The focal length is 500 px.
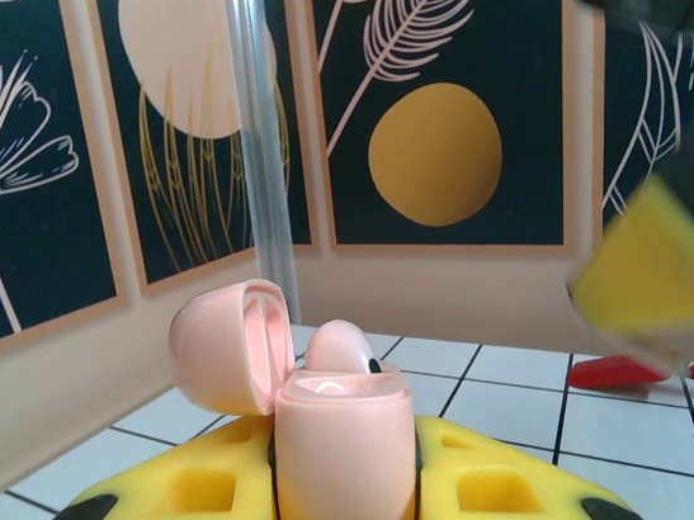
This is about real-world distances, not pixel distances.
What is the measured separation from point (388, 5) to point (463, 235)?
30.4 centimetres

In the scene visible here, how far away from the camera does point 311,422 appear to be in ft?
0.214

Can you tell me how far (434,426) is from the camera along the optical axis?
84 millimetres

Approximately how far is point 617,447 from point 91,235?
0.521m

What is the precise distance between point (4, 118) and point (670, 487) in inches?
23.76

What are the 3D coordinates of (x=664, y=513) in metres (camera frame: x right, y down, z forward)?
(0.205, 0.164, 0.323)

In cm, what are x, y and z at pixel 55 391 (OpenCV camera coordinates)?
(-28.2, 12.7, 47.9)

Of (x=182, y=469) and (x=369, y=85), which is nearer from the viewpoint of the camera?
(x=182, y=469)

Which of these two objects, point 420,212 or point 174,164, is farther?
point 420,212

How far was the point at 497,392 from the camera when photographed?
49.1 centimetres

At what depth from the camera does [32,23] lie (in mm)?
456

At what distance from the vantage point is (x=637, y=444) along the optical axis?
1.290ft

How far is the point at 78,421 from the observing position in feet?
1.637

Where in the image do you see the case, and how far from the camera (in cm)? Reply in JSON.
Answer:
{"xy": [344, 459], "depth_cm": 6.3}

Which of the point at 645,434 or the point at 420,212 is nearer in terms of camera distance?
the point at 645,434

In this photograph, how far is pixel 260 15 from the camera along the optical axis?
0.700 metres

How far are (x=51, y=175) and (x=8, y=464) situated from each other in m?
0.267

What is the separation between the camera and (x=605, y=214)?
0.573 metres
